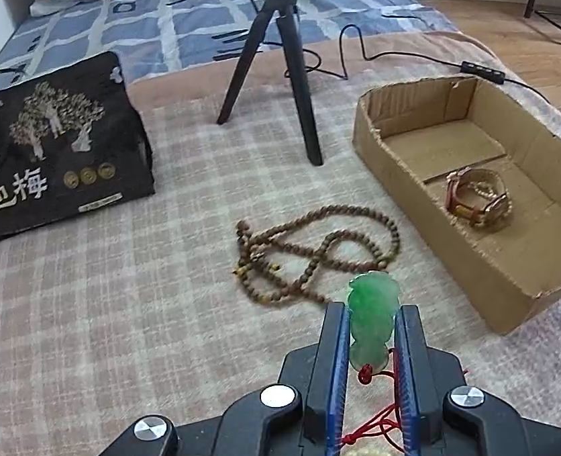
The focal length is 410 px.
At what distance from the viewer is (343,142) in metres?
0.441

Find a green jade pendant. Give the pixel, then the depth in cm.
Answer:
(370, 317), 11.8 cm

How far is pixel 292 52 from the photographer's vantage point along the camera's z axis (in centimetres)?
37.5

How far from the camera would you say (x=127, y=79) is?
57.8 centimetres

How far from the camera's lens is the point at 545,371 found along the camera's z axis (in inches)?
10.03

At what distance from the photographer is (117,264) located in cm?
34.8

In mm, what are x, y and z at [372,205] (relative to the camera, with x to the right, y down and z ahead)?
(85, -21, 377)

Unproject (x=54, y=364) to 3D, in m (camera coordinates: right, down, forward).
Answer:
(-0.189, 0.108, 0.287)

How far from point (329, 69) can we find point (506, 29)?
145.4 centimetres

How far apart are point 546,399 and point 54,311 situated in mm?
401

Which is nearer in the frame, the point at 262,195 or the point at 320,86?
the point at 262,195

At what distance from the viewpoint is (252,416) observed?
0.254 ft

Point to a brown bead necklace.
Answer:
(299, 250)

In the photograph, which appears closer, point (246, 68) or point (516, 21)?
point (246, 68)

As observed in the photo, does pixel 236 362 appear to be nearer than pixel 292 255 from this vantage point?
Yes

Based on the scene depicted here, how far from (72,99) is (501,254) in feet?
1.309

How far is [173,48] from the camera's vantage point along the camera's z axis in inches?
25.82

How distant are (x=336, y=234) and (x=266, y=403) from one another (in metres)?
0.274

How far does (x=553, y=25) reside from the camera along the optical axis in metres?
1.451
